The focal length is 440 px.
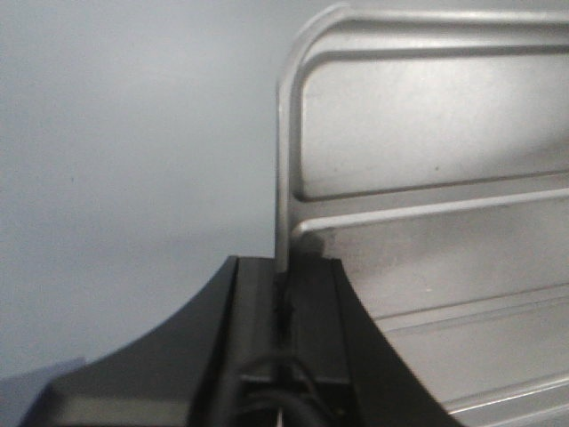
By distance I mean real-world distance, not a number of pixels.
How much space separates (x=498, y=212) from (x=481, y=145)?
0.077 feet

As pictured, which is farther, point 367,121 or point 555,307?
point 555,307

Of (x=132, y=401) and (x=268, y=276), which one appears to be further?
(x=268, y=276)

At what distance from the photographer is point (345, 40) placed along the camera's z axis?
4.45 inches

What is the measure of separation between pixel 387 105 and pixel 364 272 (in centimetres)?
5.3

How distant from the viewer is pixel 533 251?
16.0 cm

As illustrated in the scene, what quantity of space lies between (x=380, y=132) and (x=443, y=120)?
0.021 meters

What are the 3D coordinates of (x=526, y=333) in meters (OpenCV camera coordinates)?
(0.102, 0.056, 0.179)

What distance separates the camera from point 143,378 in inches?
2.54

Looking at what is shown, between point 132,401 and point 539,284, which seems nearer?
point 132,401

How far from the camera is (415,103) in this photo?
131mm

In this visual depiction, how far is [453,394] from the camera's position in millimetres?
183

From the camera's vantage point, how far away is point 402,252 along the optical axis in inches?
5.62

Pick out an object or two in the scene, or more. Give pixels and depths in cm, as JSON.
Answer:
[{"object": "tray", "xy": [427, 133], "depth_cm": 13.5}]

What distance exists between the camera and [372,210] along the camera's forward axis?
130 millimetres

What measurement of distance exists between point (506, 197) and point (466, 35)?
54mm

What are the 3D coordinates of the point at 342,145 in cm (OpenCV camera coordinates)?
(2.0, -1.4, 12.8)

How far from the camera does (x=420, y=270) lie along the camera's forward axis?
15.0 cm
